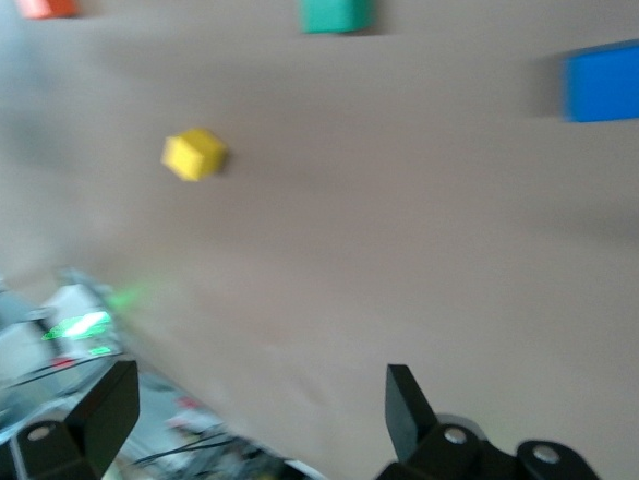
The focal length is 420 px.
Moving forward 10 inches along where it's aimed, does the hand stay short of the blue block at pixel [602, 81]? (Y/N)
N

Tell me if the blue block at pixel [602, 81] is further right than the fingers. (Y/N)
Y

End effector frame, image vertical: up or down toward the blue block at pixel [602, 81]?
up

